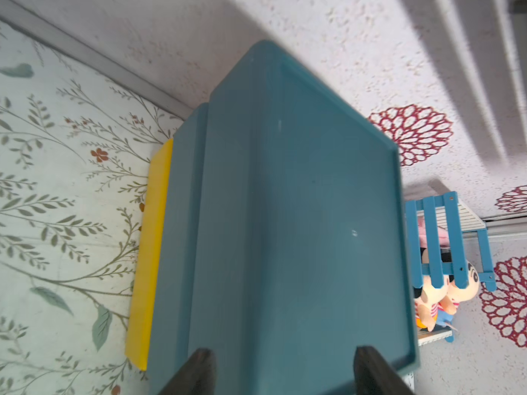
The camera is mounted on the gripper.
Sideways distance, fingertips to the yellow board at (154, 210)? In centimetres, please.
Left: 13.3 cm
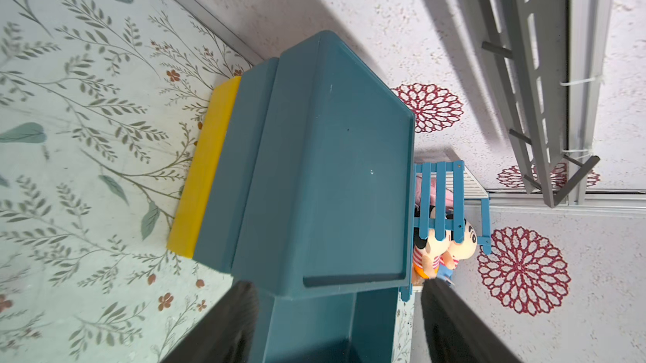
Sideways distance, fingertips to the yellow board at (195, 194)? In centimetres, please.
Left: 16.4 cm
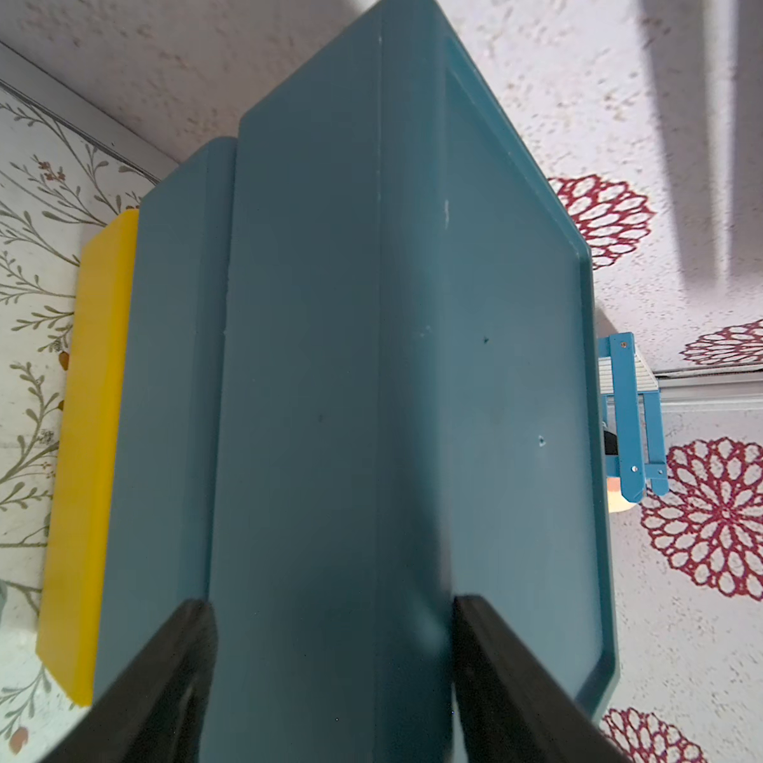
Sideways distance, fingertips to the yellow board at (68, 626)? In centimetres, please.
Left: 11.4 cm
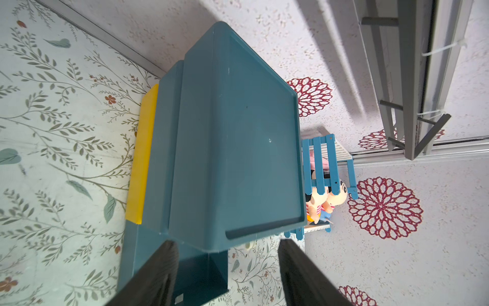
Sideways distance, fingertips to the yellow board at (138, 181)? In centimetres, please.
Left: 13.7 cm
